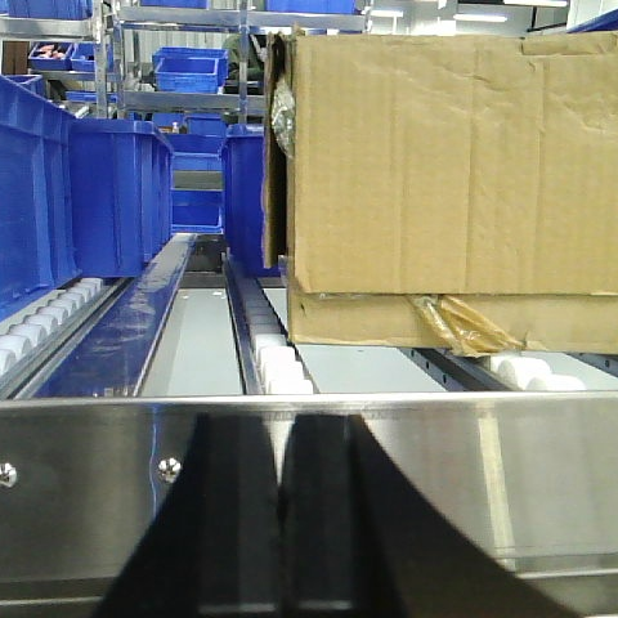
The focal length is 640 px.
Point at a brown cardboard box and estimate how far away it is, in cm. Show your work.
Location: (486, 179)
Edges: (477, 37), (477, 352)
Apparent size = 352 - 37 = 315 px
Actual size ≈ 19.0 cm
Distance from the camera = focal length * actual size / apparent size = 640 * 19.0 / 315 = 38.6 cm
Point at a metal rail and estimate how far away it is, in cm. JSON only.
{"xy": [21, 477], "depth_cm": 21.9}
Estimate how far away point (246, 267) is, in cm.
74.7
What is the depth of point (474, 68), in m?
0.385
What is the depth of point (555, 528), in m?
0.251
